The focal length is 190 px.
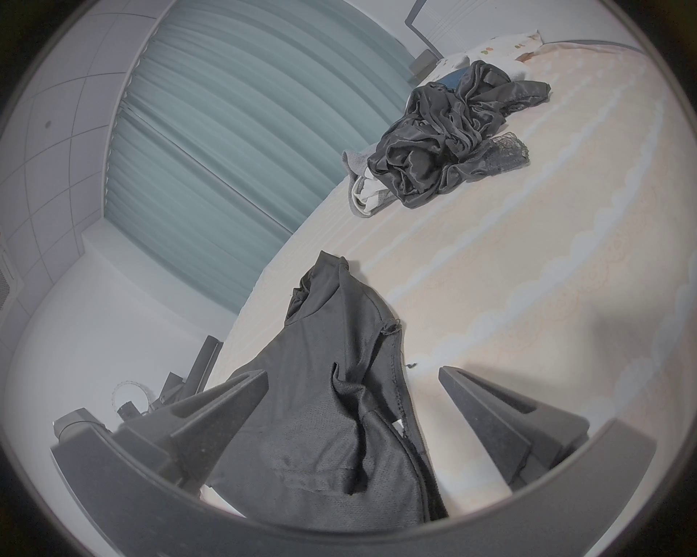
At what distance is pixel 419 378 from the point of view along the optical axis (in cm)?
11.4

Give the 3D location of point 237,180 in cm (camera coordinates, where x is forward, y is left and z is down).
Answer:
(130.8, 91.3, -81.3)

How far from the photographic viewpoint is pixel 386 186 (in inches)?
10.49

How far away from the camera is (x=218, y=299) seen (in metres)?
2.218

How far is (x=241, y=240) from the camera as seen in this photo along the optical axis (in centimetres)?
165.4

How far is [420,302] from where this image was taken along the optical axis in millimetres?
152

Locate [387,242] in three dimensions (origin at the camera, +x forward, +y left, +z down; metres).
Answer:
(0.246, -0.053, -0.049)

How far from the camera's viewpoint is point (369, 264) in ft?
0.827

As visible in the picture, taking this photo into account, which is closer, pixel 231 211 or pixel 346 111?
pixel 346 111

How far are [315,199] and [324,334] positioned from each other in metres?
1.430

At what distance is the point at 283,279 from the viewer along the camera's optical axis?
625 mm

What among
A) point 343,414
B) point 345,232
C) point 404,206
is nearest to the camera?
point 343,414

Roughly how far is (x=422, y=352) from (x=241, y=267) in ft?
6.973

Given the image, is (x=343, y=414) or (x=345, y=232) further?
(x=345, y=232)

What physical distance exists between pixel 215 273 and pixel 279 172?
1.428 metres

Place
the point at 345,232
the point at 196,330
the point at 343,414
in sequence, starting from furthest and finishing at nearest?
the point at 196,330 > the point at 345,232 > the point at 343,414

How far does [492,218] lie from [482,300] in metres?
0.080

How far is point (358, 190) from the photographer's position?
1.122 ft

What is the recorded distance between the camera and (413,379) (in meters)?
0.117

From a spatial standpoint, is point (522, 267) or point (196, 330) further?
point (196, 330)

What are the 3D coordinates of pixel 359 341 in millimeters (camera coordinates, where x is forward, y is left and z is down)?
(172, -11, 58)

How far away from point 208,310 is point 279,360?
8.331 ft

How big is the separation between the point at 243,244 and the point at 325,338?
1822 mm
